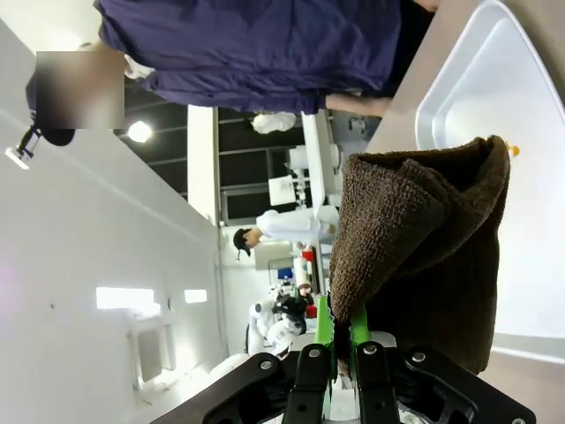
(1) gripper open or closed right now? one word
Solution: Closed
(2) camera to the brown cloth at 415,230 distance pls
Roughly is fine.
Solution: 11 cm
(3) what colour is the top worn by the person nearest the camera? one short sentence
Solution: The top is navy blue.
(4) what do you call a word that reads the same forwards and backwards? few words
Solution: A palindrome
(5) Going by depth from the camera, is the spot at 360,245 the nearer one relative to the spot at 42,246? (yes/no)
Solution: yes
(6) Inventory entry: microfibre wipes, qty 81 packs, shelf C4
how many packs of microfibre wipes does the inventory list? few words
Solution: 81 packs
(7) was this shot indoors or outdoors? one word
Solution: Indoors
